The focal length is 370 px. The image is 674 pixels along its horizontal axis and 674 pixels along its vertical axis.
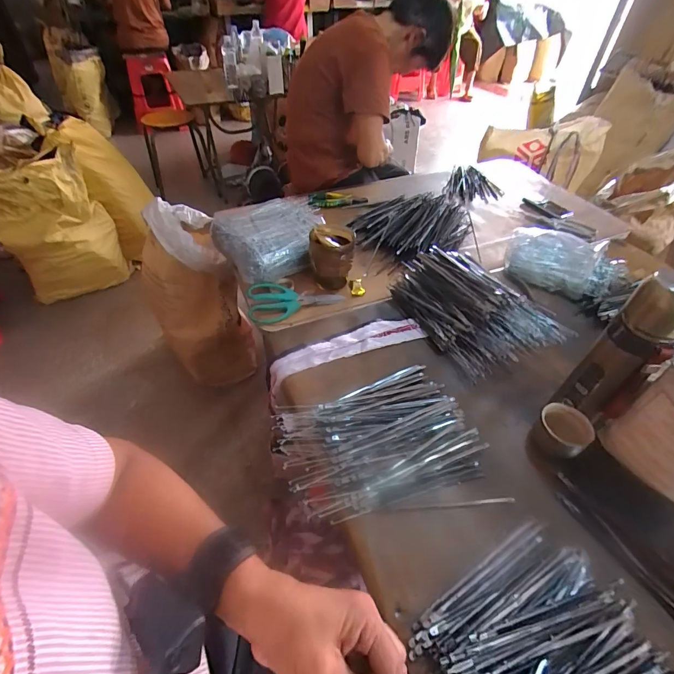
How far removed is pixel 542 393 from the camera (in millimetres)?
597

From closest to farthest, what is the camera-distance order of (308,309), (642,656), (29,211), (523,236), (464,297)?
1. (642,656)
2. (464,297)
3. (308,309)
4. (523,236)
5. (29,211)

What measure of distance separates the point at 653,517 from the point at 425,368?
33.8 centimetres

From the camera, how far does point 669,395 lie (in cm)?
42.6

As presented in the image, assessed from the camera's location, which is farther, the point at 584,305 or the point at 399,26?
the point at 399,26

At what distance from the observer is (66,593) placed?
214 mm

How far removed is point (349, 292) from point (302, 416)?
1.118ft

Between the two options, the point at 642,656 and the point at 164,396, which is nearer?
the point at 642,656

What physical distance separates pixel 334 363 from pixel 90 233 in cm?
142.7

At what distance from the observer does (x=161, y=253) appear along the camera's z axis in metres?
1.043

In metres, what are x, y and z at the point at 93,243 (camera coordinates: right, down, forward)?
(-1.009, -0.384, 1.508)

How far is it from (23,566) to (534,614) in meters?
0.435

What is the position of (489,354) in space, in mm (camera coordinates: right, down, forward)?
(250, 29, 615)

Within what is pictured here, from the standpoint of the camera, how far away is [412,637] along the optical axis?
0.369m

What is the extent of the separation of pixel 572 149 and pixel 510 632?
1659 millimetres

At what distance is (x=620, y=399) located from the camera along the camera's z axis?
47.1 centimetres

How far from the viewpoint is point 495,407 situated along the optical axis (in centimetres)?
57.2

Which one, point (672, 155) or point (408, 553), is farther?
point (672, 155)

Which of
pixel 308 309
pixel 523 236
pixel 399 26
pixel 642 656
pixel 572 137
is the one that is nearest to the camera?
pixel 642 656

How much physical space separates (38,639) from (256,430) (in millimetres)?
1088

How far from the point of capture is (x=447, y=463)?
490 mm

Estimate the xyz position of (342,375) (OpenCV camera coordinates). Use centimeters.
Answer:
(0.8, 6.4, 60.8)

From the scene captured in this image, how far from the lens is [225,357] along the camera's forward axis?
1.318m
